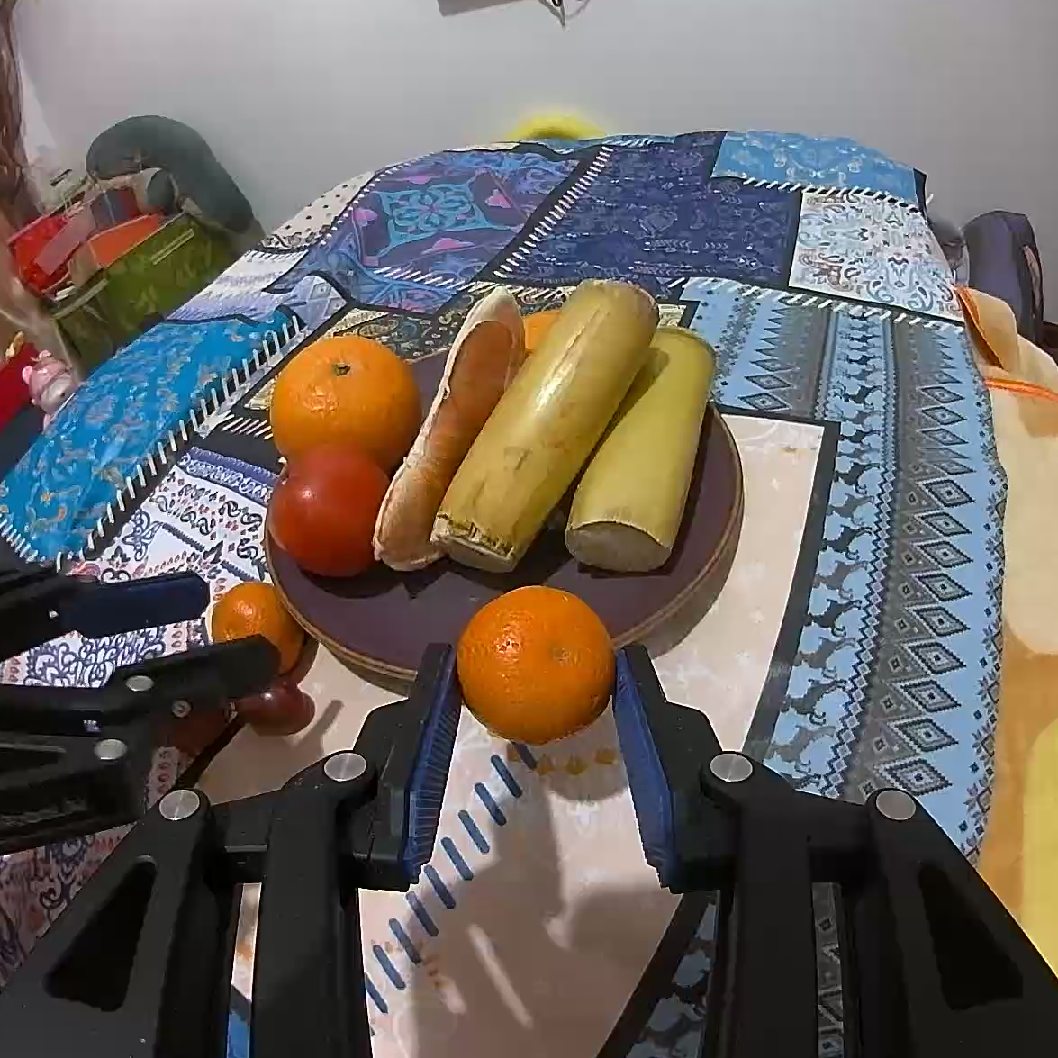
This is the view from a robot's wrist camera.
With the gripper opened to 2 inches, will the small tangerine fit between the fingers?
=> Yes
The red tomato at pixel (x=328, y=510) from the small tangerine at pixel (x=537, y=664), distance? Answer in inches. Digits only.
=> 4
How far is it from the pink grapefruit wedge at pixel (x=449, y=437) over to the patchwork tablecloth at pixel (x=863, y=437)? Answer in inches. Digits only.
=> 7
